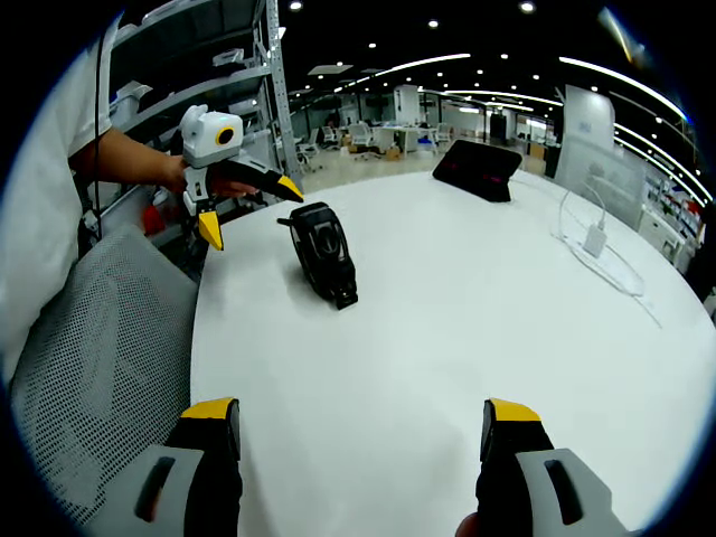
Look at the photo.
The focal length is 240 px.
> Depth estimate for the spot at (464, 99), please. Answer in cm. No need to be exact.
398 cm
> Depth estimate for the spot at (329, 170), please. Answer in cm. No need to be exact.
337 cm
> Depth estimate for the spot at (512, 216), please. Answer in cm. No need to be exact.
39 cm
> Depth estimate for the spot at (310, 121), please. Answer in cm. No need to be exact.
446 cm
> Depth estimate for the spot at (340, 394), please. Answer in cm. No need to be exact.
16 cm
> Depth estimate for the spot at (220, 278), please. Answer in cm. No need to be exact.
29 cm
